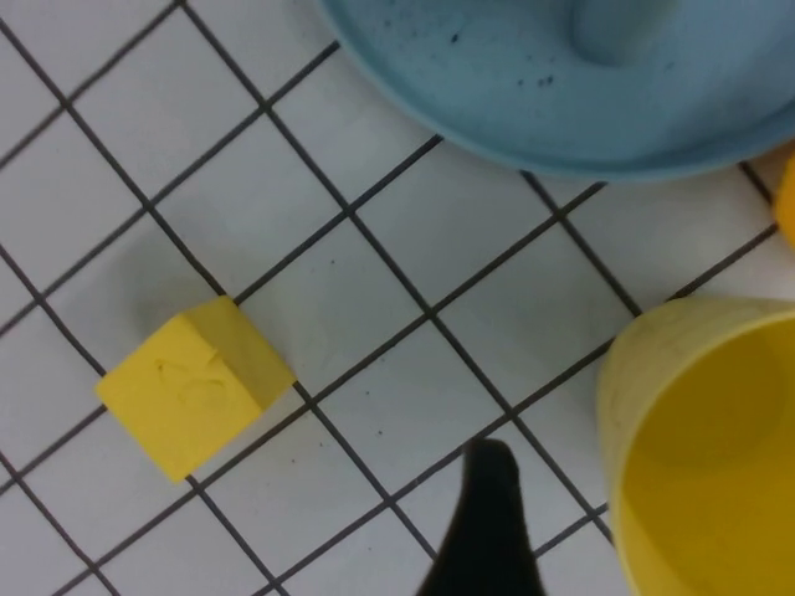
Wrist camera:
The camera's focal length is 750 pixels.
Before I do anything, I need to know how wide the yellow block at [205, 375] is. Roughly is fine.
About 5 centimeters

